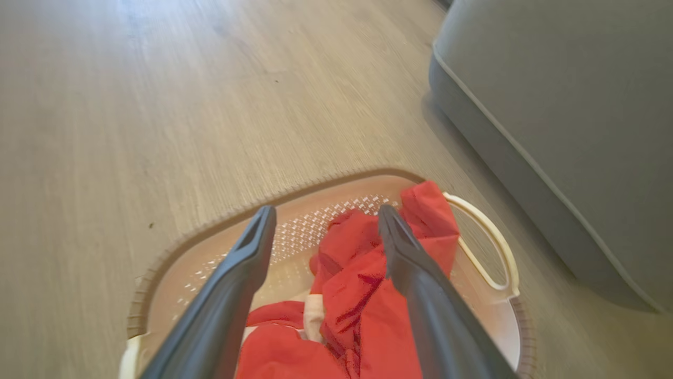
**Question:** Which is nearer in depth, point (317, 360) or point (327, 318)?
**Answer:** Point (317, 360) is nearer the lens.

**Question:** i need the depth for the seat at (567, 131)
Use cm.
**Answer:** About 34.4 centimeters from the camera.

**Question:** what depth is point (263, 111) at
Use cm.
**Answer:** Close to 50.7 centimeters.

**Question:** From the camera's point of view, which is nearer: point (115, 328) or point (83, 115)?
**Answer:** The closer one is point (115, 328).

